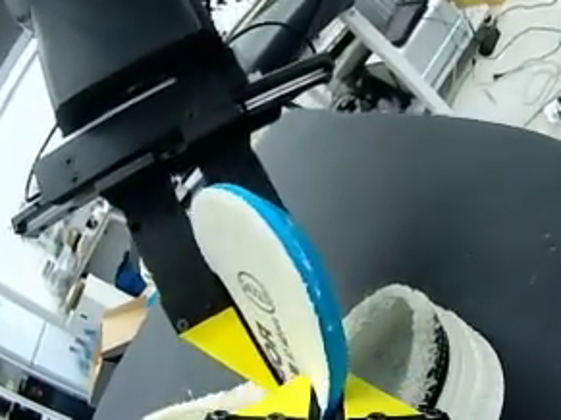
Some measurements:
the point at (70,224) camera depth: 14.6 ft
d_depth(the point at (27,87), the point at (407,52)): 8.0 ft
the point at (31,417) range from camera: 8.9 ft
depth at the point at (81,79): 0.4 ft
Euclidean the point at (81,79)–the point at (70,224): 16.4 ft
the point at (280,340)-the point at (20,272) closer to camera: the point at (280,340)
